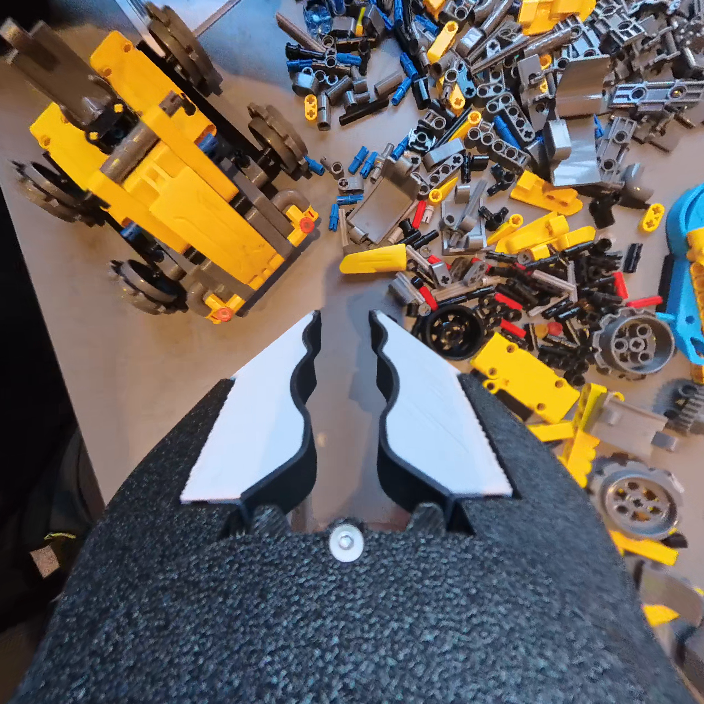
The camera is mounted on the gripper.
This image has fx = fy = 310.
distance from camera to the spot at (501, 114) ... 6.8 inches
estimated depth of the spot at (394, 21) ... 7.0 inches
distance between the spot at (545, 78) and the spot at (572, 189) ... 2.4 inches
